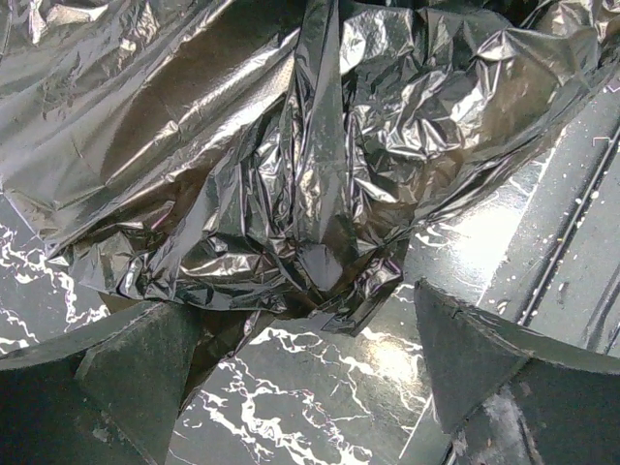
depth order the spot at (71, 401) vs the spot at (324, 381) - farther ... spot at (324, 381)
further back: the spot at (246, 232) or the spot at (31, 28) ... spot at (31, 28)
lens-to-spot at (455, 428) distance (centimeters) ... 10.4
